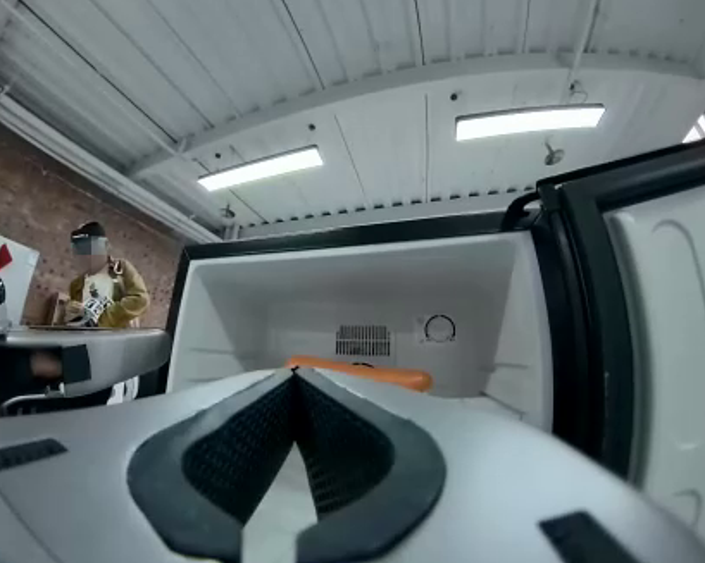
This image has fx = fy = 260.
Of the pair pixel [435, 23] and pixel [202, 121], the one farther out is pixel [202, 121].
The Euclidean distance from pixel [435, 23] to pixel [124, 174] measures 3.2 metres.
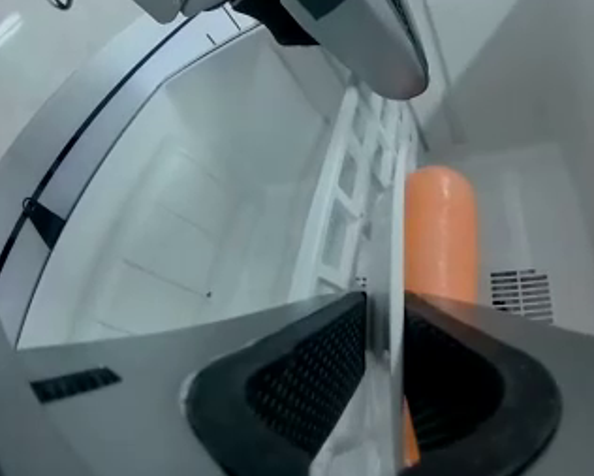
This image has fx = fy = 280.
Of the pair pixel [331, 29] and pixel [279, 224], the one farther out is pixel [279, 224].
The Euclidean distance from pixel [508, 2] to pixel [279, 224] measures 0.3 metres.
